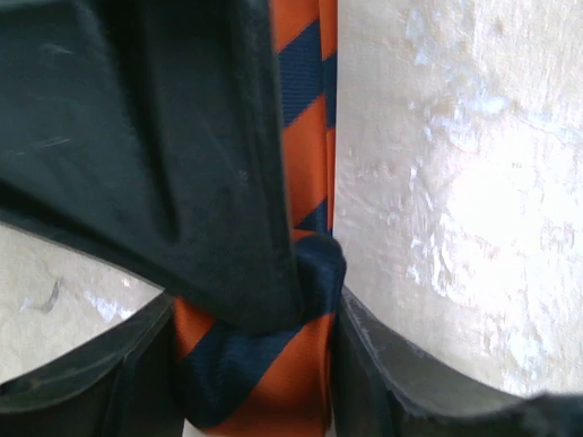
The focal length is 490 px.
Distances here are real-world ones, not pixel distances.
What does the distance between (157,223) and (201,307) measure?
0.084 ft

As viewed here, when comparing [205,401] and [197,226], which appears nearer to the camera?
[197,226]

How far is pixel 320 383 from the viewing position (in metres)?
0.115

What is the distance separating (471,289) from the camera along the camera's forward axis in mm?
153

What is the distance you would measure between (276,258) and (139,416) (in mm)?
39

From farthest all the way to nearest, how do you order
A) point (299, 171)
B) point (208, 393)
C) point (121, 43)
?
point (299, 171)
point (208, 393)
point (121, 43)

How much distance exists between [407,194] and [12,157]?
0.373 feet

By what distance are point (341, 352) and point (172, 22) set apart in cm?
7.9

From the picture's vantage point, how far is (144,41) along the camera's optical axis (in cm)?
7.1

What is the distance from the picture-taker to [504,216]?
155mm

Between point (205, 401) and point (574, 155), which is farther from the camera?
point (574, 155)

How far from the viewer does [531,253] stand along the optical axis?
15.3 cm

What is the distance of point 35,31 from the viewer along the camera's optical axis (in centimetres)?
6.9

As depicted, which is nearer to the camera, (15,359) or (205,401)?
(205,401)

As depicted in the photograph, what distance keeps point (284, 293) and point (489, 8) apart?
0.404 feet

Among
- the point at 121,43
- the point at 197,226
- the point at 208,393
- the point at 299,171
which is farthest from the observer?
the point at 299,171

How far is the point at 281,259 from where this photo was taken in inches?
4.01

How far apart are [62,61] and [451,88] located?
0.411 feet

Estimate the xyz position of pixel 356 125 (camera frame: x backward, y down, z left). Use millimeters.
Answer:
(-160, -30, -21)

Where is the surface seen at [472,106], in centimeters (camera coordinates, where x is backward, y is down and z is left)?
(-15.9, -3.6, -5.9)

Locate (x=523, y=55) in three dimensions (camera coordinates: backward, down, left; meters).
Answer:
(-0.160, -0.054, -0.076)

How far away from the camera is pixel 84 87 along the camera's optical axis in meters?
0.074

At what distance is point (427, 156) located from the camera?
0.519ft
